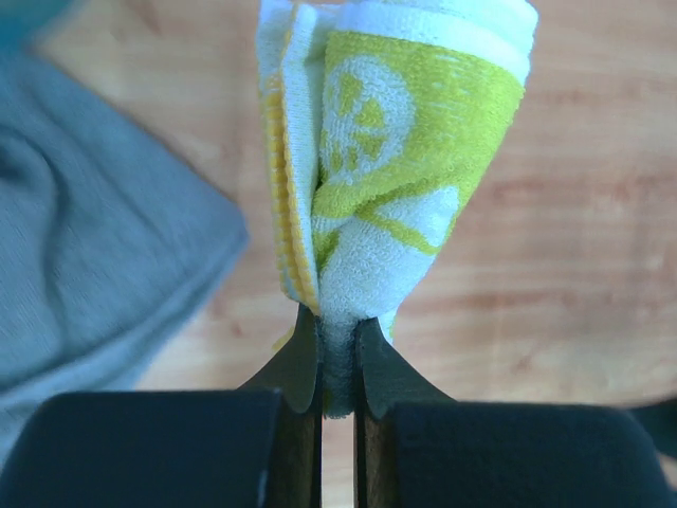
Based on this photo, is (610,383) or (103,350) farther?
(610,383)

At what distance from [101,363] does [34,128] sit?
5.62 inches

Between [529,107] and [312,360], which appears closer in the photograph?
[312,360]

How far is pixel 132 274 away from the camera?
0.809 feet

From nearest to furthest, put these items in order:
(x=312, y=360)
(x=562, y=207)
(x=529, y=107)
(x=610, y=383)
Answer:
1. (x=312, y=360)
2. (x=529, y=107)
3. (x=562, y=207)
4. (x=610, y=383)

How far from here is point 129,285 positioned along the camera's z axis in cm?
24.7

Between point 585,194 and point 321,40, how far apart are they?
0.343 meters

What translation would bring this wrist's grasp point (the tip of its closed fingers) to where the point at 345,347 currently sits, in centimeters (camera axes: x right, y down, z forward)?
(0.1, 0.2, -4.7)

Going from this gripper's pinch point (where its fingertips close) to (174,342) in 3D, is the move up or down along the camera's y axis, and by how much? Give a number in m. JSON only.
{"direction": "down", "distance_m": 0.039}

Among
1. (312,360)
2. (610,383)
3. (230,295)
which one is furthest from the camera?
(610,383)

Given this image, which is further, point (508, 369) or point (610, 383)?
point (610, 383)

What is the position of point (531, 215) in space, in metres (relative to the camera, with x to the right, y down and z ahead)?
(0.160, -0.036, 0.355)

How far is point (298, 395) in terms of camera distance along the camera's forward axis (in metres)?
0.071

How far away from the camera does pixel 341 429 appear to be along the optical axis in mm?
106

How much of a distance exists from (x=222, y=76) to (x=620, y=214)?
0.366 meters

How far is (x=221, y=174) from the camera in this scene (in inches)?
10.84

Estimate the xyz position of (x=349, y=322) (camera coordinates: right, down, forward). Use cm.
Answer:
(0.1, 1.8, 11.6)

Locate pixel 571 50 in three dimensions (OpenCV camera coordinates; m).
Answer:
(0.189, -0.173, 0.340)

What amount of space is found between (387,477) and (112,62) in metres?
0.288

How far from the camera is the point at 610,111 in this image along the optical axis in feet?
1.189

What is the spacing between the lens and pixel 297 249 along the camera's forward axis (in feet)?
0.373

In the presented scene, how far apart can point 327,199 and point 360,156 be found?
14mm

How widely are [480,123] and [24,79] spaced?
9.46 inches

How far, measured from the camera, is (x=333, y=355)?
100 mm

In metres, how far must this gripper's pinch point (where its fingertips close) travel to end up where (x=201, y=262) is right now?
0.147

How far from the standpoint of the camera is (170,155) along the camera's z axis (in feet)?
0.812

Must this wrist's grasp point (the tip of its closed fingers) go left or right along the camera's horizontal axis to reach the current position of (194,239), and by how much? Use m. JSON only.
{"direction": "left", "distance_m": 0.092}
